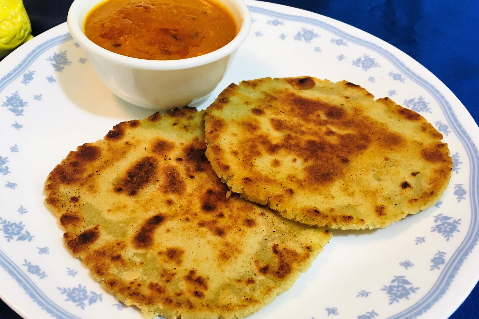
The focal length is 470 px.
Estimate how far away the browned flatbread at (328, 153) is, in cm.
23.3
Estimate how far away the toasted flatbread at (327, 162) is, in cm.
23.3
